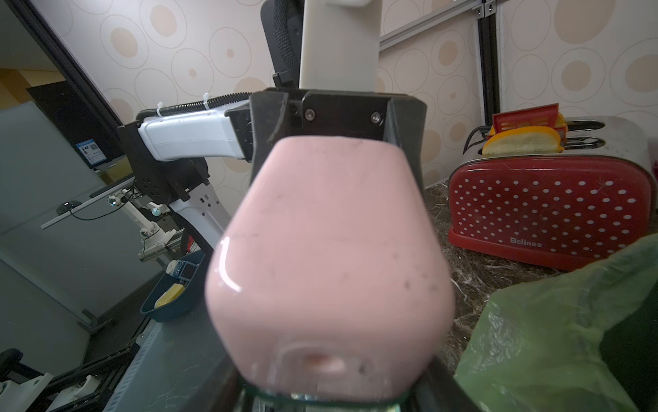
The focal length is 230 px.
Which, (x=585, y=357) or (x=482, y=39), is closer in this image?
(x=585, y=357)

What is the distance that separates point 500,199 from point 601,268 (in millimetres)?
273

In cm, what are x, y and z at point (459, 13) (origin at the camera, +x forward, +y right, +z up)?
(60.7, 34.2, 46.9)

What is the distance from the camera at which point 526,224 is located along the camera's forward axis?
393mm

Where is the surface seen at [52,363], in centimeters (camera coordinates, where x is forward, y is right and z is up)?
(188.2, -225.4, -119.4)

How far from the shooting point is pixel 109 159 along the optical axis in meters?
0.77

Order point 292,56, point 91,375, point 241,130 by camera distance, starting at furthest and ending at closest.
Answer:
point 91,375, point 241,130, point 292,56

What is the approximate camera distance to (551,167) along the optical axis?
1.101ft

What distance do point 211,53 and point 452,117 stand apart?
2.362 ft

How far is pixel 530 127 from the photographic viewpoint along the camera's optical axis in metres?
0.35

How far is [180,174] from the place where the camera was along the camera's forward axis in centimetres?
37.9

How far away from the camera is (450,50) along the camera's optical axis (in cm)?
66.1

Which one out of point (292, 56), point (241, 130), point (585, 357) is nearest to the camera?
point (585, 357)

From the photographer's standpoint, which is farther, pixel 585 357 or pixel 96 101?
pixel 96 101

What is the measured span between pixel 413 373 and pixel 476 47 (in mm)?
864

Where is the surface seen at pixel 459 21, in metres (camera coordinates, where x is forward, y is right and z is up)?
(0.633, 0.357, 0.469)

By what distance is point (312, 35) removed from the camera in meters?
0.13

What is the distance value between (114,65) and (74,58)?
0.09m

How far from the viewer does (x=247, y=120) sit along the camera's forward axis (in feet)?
0.82

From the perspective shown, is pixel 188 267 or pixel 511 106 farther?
pixel 188 267

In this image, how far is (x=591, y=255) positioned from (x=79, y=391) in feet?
3.79

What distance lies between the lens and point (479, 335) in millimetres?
200

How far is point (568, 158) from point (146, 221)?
5.177 feet
